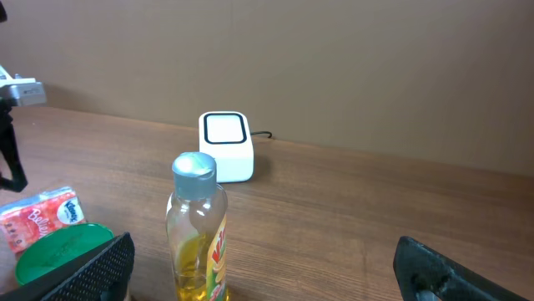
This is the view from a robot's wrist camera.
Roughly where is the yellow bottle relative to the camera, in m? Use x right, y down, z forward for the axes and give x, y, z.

[-0.047, 0.038, 0.196]

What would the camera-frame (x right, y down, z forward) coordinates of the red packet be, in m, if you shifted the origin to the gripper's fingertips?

[-0.233, 0.032, 0.190]

